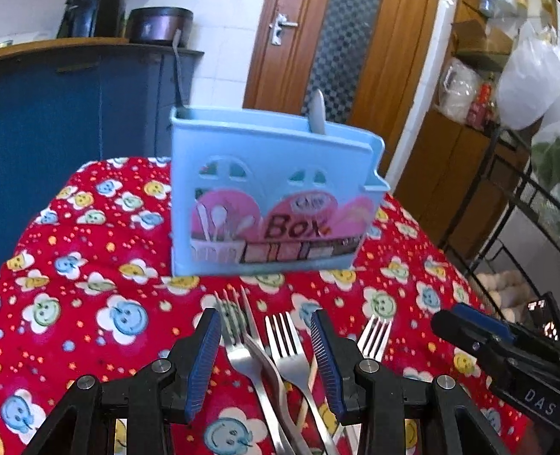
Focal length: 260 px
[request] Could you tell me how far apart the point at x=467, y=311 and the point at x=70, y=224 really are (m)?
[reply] Approximately 0.40 m
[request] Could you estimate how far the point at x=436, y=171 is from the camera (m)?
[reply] Approximately 0.99 m
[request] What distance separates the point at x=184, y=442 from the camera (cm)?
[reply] Approximately 11 cm
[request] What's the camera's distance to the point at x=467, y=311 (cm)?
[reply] Approximately 15 cm
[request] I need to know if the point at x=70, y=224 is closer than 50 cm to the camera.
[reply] Yes
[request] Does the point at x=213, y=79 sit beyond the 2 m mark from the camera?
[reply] No
